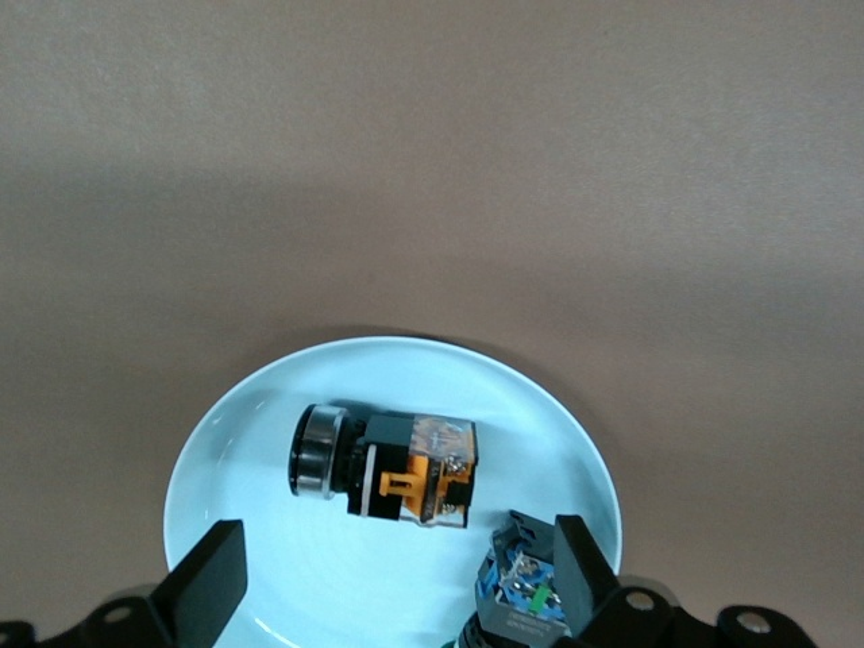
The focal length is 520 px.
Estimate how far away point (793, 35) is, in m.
0.177
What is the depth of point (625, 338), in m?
0.205
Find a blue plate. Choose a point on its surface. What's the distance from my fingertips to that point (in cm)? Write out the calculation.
Where the fingertips would meet: at (403, 527), depth ≈ 16.4 cm
Blue plate: at (338, 579), depth ≈ 23.1 cm
Forward = object depth - fingertip depth = 23.1 - 16.4 = 6.7 cm
Right of the fingertips ≈ -3.3 cm
Down from the fingertips ≈ 4.9 cm
Distance = √(forward² + right² + down²) = √(6.7² + (-3.3)² + 4.9²) = 8.9 cm
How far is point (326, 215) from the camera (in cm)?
19.4
